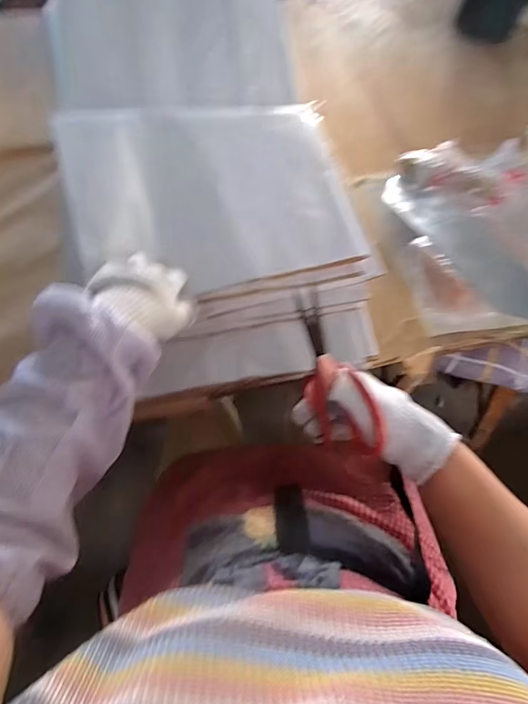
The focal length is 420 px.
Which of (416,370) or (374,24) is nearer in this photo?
(416,370)

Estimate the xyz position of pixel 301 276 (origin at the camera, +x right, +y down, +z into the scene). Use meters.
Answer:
(0.050, -0.100, 0.555)

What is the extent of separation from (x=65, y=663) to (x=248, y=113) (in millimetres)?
653

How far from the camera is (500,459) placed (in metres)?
1.93

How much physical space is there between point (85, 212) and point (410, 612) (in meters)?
0.50

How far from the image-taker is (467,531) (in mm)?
346

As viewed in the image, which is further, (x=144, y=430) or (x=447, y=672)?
(x=144, y=430)

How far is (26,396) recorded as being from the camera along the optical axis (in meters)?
0.32

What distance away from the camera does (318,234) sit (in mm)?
566

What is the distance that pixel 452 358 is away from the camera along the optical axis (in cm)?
80.2

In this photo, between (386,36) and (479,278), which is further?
(386,36)

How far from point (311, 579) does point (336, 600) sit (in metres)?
0.04

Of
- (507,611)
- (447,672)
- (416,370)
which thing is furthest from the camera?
(416,370)

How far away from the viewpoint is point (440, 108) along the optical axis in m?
0.88

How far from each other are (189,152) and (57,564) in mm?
508

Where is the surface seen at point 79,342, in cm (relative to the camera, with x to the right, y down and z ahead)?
(-14.3, -0.8, 32.4)

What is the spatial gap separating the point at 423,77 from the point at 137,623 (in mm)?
1096

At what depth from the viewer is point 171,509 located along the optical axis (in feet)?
1.80

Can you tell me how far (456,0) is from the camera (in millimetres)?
1035

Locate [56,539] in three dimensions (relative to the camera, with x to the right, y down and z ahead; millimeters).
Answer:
(-151, 136, 305)

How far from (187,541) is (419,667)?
250mm

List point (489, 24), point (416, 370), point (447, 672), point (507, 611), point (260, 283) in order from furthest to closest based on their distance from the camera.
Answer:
point (489, 24) → point (416, 370) → point (260, 283) → point (507, 611) → point (447, 672)

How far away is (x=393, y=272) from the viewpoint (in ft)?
2.13
